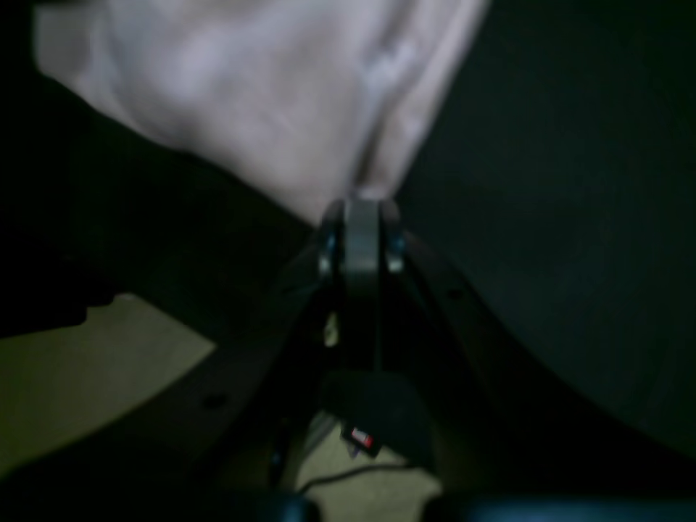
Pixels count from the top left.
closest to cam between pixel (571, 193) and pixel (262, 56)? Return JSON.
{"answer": "pixel (571, 193)"}
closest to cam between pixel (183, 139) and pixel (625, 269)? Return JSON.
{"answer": "pixel (625, 269)"}
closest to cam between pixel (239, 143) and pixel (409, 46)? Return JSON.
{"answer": "pixel (409, 46)"}
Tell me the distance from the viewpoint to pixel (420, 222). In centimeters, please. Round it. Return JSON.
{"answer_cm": 17}
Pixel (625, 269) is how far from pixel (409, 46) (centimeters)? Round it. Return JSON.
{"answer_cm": 12}
